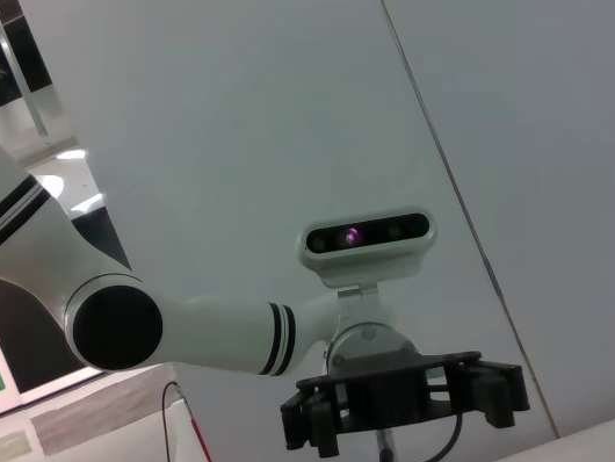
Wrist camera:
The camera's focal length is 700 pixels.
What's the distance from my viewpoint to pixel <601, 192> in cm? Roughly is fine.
Depth: 77 centimeters.
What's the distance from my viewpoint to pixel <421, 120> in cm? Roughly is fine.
Depth: 79 centimeters.
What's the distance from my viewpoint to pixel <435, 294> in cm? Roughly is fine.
Depth: 80 centimeters.
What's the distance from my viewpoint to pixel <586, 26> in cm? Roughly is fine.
Depth: 77 centimeters.
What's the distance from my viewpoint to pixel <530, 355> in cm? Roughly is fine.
Depth: 80 centimeters.
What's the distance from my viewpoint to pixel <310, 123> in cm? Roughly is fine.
Depth: 81 centimeters.
